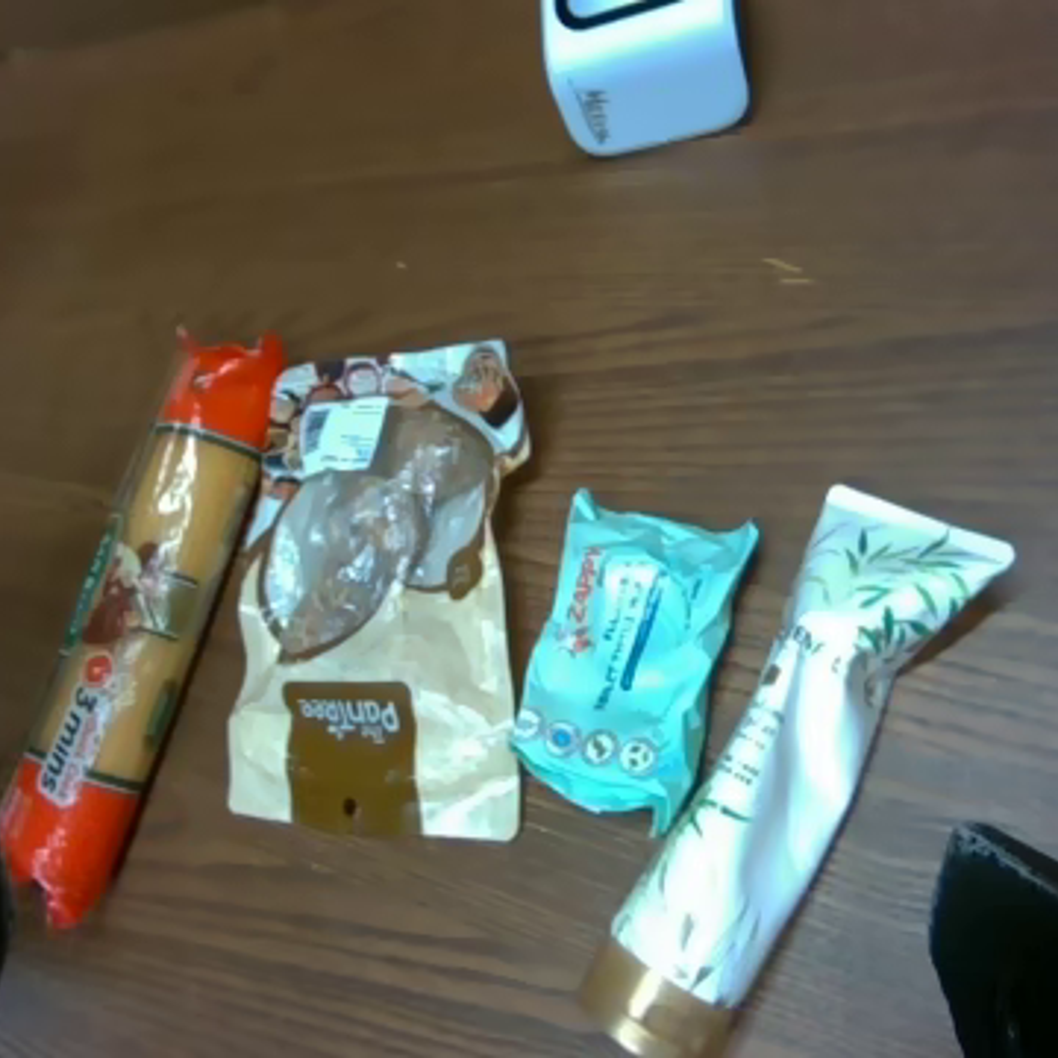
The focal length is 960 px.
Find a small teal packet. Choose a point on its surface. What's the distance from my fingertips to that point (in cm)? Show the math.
Where the fingertips would meet: pixel (465, 875), depth ~ 9.5 cm
Small teal packet: pixel (609, 718), depth ~ 36.3 cm
Ahead = object depth - fingertip depth = 36.3 - 9.5 = 26.8 cm
Right of the fingertips ~ 5.4 cm
Down from the fingertips ~ 3.9 cm
Straight-line distance = sqrt(ahead**2 + right**2 + down**2) = sqrt(26.8**2 + 5.4**2 + 3.9**2) = 27.6 cm
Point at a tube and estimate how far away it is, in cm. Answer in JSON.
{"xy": [897, 568], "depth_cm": 32.2}
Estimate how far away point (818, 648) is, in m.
0.317
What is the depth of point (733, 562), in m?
0.369
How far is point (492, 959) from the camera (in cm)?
37.7
